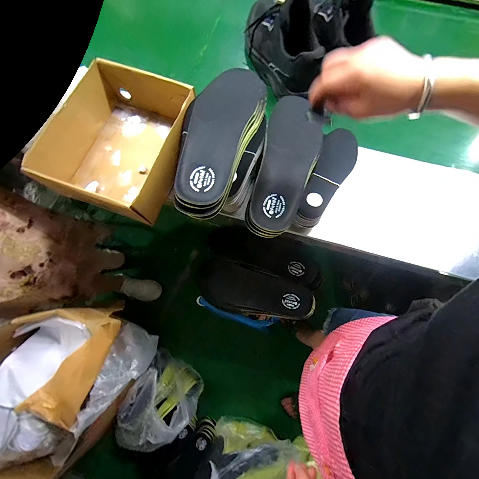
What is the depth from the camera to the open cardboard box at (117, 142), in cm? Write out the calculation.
Opposite edges: (34, 138), (172, 186)
Real span parallel to the image plane ≈ 29.1 cm
Apparent span = √((172 - 34)² + (186 - 138)²) = 146 px
Focal length ≈ 240 px
Distance = focal length · real span / apparent span = 240 · 29.1 / 146 = 47.8 cm
